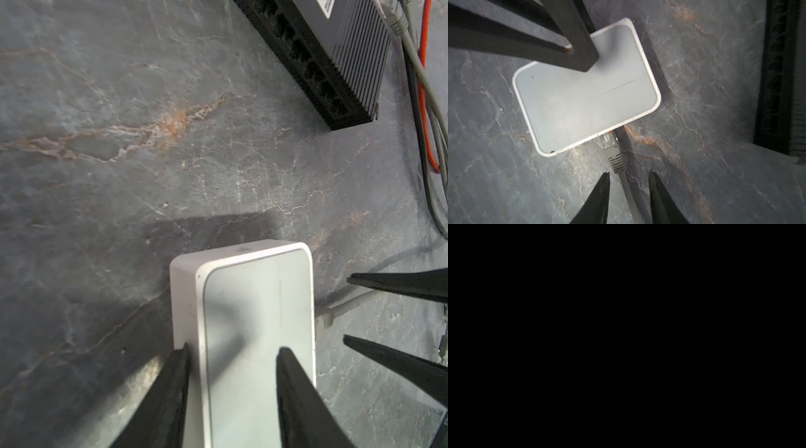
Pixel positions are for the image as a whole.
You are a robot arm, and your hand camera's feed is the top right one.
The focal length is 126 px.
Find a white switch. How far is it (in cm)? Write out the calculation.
Location: (584, 97)
Endpoints: (524, 116), (647, 61)
Apparent size = √((647 − 524)² + (116 − 61)²) = 135 px
Physical size ≈ 10.2 cm
Depth = focal length × physical size ÷ apparent size = 126 × 10.2 ÷ 135 = 9.5 cm
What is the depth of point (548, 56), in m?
0.068
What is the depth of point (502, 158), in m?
0.122
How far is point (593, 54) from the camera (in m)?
0.078
